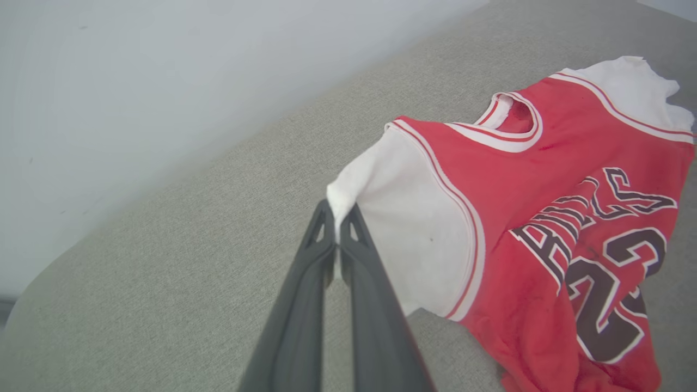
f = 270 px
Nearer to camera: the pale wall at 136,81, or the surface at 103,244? the surface at 103,244
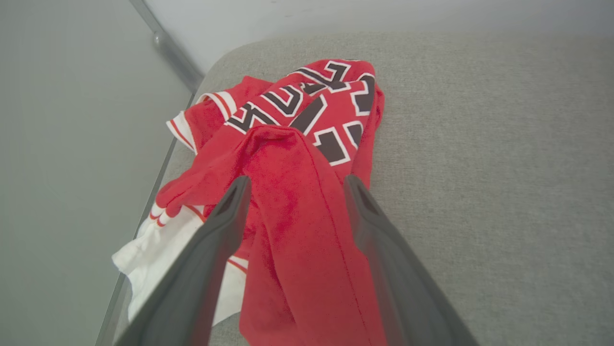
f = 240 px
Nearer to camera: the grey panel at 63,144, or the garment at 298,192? the garment
